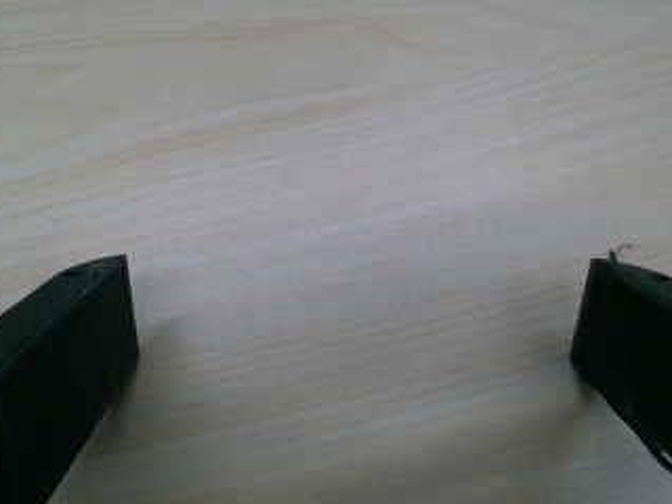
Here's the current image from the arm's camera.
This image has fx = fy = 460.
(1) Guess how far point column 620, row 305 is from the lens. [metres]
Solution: around 0.079 m
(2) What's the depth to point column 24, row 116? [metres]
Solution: around 0.127 m
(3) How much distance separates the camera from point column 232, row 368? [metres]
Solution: around 0.098 m
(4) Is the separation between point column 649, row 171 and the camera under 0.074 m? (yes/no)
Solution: no
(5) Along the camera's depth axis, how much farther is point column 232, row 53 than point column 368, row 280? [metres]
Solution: around 0.032 m
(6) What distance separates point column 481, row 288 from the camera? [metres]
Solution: around 0.107 m
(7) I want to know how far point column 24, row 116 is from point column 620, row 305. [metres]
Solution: around 0.154 m
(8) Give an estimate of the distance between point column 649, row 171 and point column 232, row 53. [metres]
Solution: around 0.123 m
